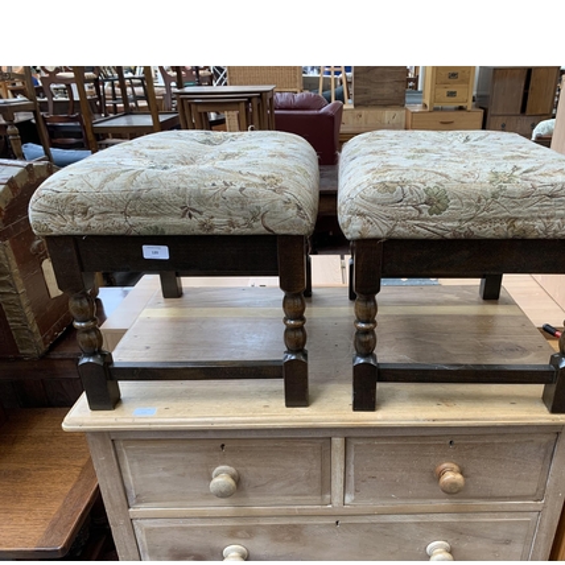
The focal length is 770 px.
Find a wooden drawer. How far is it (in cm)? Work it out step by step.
Location: (339, 537)
Opposite edges: (137, 537), (533, 533)
Size in pixels = √((533 - 137)² + (537 - 533)²) = 396 px
Real size ≈ 74.0 cm
Depth = focal length · real size / size in pixels = 770 · 74.0 / 396 = 143.9 cm
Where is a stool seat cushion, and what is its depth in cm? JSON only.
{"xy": [474, 189], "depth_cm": 116.3}
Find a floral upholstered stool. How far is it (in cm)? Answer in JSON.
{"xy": [475, 239], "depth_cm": 120.6}
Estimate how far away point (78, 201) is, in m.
1.177
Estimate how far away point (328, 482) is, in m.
1.388
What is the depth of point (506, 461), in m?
1.368
